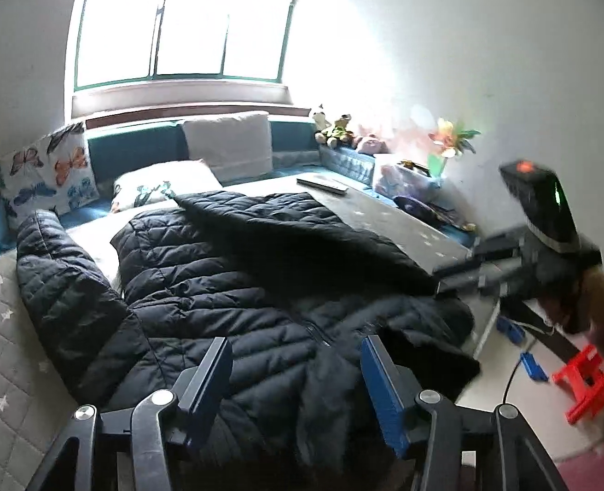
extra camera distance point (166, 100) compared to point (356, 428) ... 1.73 meters.
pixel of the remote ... (322, 185)
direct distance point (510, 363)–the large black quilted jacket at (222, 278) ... 2.05 meters.
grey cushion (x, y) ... (231, 145)
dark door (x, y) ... No dark door in this image.
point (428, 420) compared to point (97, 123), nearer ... Point (428, 420).
